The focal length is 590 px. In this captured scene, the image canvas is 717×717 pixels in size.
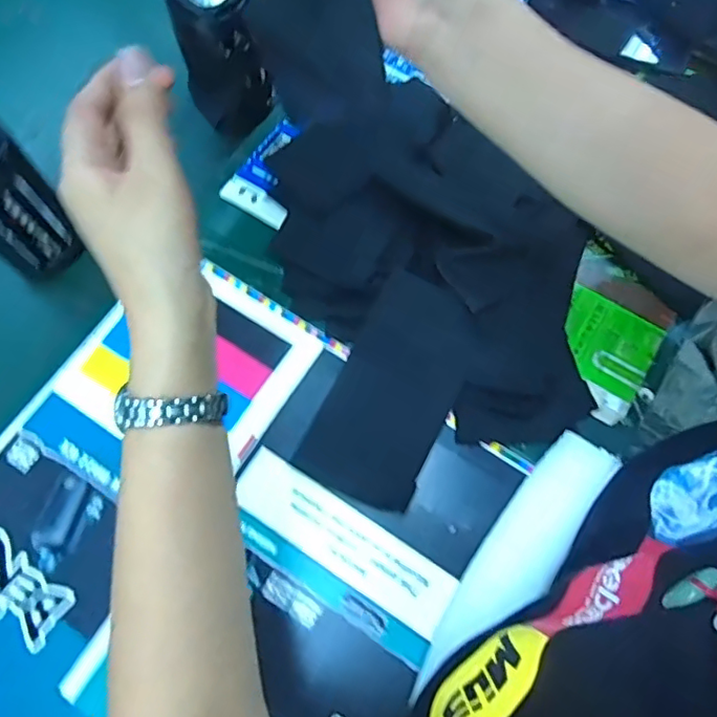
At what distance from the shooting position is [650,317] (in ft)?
1.526

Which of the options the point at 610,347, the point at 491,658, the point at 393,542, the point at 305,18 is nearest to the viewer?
the point at 491,658

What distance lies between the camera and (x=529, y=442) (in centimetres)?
42.7

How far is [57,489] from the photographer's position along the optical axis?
416mm

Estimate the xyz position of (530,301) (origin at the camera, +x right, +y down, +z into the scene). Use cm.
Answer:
(12.9, -4.3, 43.8)

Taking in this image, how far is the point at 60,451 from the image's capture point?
0.424 m

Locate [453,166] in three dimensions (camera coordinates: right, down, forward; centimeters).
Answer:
(7.6, -15.6, 46.9)

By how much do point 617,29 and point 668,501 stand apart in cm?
47.9

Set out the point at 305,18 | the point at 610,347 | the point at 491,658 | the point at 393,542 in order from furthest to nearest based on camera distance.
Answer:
the point at 610,347 → the point at 393,542 → the point at 305,18 → the point at 491,658

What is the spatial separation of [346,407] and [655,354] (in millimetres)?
240

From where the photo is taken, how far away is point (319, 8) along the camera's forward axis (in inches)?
12.21

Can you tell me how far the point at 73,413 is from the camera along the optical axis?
432mm

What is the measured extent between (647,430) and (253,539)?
0.840 metres

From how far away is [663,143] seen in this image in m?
0.325

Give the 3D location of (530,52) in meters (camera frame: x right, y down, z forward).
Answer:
(0.093, -0.165, 0.310)

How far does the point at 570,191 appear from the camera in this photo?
1.164ft

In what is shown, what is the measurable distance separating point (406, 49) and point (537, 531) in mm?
287

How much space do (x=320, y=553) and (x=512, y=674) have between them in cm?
19.3

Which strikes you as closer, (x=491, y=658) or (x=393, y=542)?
(x=491, y=658)

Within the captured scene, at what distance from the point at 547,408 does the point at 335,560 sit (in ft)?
0.609

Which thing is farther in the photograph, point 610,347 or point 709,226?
point 610,347

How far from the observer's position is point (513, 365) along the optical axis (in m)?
0.438

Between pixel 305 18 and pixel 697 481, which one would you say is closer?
pixel 697 481
